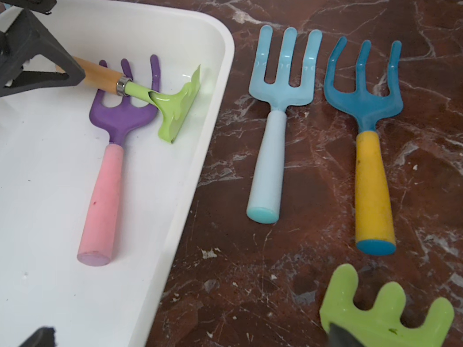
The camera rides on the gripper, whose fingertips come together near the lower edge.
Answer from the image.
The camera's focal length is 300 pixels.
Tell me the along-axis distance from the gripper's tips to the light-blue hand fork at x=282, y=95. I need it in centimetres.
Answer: Approximately 24.2 centimetres
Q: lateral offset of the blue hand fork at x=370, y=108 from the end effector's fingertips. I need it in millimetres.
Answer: Right 174 millimetres
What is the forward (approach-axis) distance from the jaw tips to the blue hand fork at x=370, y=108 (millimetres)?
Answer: Approximately 221 millimetres
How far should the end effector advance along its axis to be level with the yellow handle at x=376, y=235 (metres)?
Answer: Approximately 0.111 metres
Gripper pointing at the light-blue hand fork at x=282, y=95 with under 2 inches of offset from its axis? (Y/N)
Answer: N
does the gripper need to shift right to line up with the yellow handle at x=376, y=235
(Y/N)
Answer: Y
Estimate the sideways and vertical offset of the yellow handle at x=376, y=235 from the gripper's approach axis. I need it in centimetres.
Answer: Right 13.4 centimetres and down 4.7 centimetres
